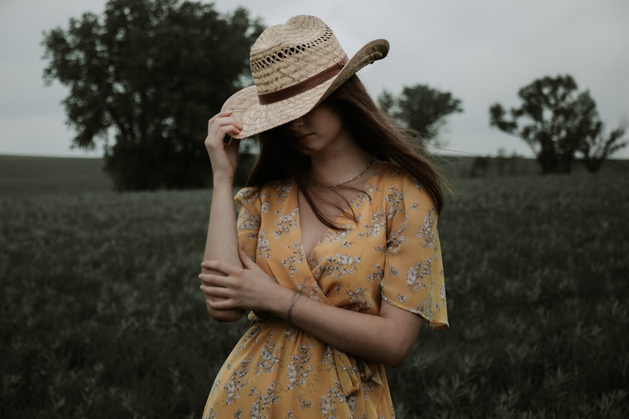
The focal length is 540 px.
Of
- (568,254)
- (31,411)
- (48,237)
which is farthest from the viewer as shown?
(48,237)

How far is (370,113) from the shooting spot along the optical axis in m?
2.13

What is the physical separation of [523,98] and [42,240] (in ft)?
202

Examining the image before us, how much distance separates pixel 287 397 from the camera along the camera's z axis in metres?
1.96

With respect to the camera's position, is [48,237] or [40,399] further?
[48,237]

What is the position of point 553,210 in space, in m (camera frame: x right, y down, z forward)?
(4.51, 0.01, 10.17)

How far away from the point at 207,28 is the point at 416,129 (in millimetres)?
35933

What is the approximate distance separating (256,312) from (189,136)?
33790 mm

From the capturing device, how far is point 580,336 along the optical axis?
429 centimetres

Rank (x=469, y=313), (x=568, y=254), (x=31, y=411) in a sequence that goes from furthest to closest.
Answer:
(x=568, y=254) → (x=469, y=313) → (x=31, y=411)

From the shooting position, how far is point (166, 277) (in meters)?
6.98

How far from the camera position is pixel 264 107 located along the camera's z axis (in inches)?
83.1

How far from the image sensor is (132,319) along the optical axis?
5238mm

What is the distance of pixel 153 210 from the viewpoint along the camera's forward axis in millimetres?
13836

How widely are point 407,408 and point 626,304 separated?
256 centimetres

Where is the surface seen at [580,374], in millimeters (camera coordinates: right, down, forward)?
(1888, 1172, 3824)

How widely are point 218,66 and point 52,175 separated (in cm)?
3981

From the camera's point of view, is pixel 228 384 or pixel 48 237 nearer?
pixel 228 384

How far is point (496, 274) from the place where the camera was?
6.12 meters

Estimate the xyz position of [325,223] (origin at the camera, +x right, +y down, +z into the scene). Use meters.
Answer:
(0.04, 0.06, 2.05)

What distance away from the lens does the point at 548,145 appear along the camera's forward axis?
5038cm

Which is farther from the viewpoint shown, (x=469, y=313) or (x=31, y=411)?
(x=469, y=313)

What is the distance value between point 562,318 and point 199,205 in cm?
1139
